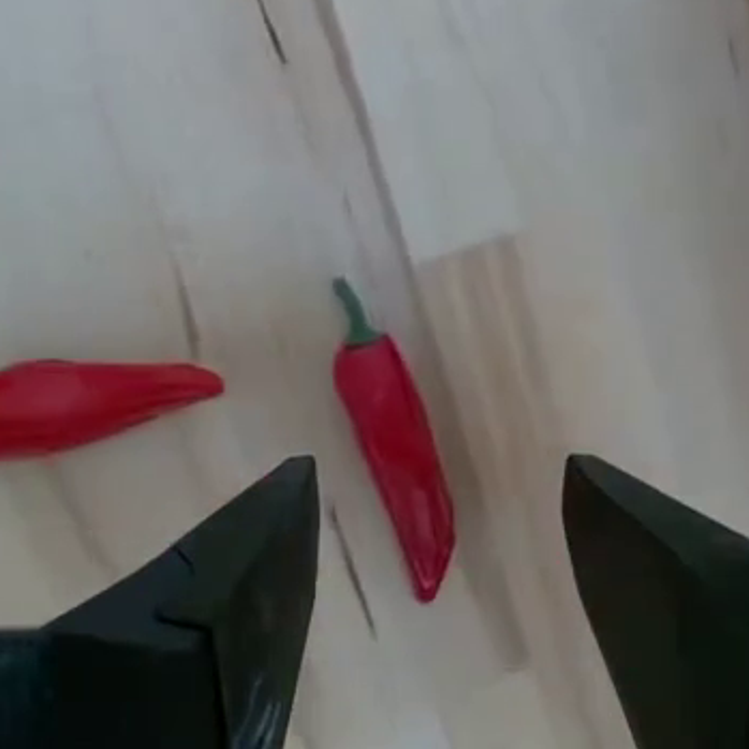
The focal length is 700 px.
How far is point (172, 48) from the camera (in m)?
0.130
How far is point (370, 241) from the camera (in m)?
0.138
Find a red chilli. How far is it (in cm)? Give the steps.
Pixel: (374, 380)
Opposite edges: (334, 280), (445, 566)
Apparent size = √((445 − 334)² + (566 − 280)²) = 307 px
True size ≈ 6.1 cm
Distance = focal length × true size ÷ apparent size = 700 × 6.1 ÷ 307 = 13.9 cm
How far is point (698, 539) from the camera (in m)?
0.076
